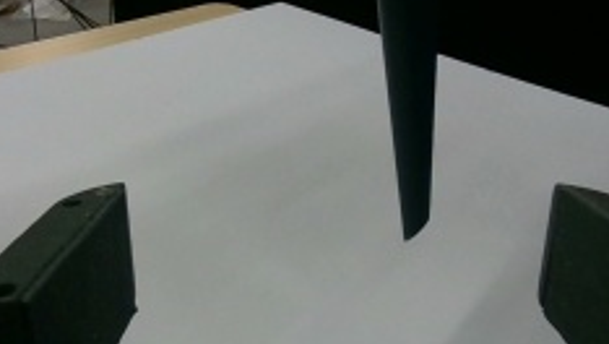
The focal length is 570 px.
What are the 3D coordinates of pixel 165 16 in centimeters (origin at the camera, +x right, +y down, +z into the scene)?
(-15.5, -17.2, 62.1)

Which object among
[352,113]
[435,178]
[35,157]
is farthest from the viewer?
[352,113]

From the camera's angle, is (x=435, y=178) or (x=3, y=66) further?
(x=3, y=66)

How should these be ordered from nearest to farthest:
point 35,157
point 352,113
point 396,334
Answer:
point 396,334 → point 35,157 → point 352,113

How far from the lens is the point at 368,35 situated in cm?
59.1

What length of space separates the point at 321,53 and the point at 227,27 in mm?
104

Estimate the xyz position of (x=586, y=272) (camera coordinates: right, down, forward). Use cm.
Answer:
(4.5, 1.6, 9.0)

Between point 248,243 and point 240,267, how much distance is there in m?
0.02

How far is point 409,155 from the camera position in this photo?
17.2 cm

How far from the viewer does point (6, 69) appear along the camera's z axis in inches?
18.17

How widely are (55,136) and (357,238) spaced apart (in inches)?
7.77

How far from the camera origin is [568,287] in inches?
3.74

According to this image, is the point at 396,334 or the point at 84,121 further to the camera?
the point at 84,121

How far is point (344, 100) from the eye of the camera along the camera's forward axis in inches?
17.32

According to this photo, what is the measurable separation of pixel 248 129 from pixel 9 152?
148 millimetres

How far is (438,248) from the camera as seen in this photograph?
293 millimetres

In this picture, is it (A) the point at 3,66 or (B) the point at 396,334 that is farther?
(A) the point at 3,66

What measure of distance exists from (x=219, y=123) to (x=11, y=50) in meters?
0.25

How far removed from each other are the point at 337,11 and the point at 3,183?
2.963 feet

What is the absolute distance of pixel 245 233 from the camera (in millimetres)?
286

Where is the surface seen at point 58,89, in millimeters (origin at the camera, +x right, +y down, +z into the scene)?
(-178, -59, 402)

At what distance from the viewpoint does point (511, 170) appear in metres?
0.37

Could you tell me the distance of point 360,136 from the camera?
0.39m
